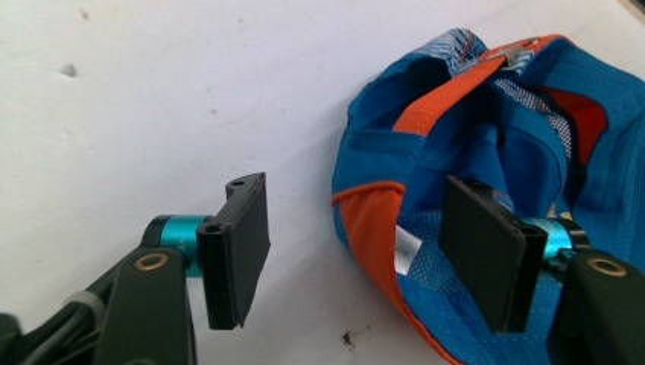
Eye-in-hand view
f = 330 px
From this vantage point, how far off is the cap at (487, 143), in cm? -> 15.9 centimetres or so.
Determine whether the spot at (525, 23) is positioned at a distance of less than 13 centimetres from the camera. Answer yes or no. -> No
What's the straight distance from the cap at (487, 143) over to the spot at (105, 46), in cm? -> I'd say 18.2 centimetres.
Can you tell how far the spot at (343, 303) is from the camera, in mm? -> Roughly 131 millimetres from the viewpoint.
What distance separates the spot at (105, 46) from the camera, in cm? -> 14.6 centimetres or so.
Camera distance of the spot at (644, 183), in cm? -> It's about 18.2 centimetres away.
